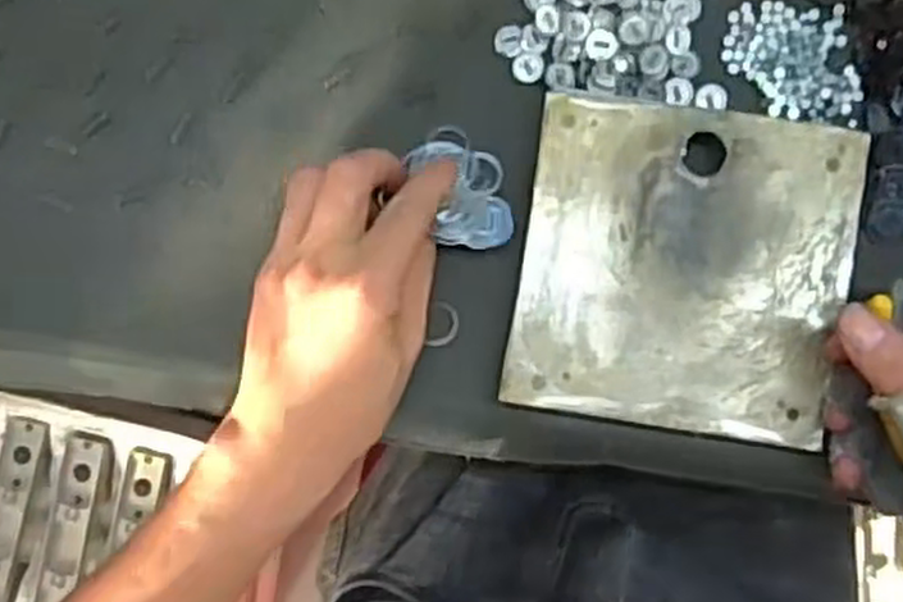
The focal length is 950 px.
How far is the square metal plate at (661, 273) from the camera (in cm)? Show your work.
Opposite edges: (524, 243), (847, 294)
Actual span ≈ 15.2 cm
Apparent span = √((847 - 524)² + (294 - 243)²) = 327 px
Distance from the camera = focal length · actual span / apparent span = 950 · 15.2 / 327 = 44.2 cm
